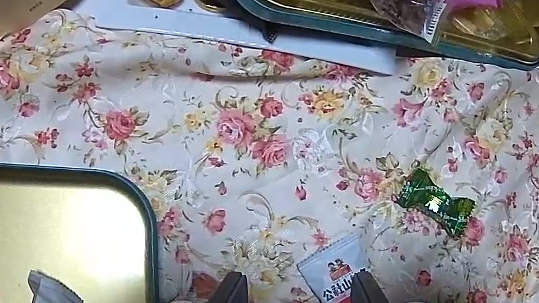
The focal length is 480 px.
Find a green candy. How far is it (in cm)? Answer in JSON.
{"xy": [435, 204], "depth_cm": 34.2}
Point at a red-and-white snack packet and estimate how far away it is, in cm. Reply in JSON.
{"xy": [337, 284], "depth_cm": 31.4}
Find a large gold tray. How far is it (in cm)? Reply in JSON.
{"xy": [364, 27], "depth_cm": 31.8}
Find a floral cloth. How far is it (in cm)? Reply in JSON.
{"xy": [236, 114], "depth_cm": 32.9}
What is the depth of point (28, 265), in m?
0.268
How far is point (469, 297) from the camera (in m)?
0.349
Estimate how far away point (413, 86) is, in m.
0.356
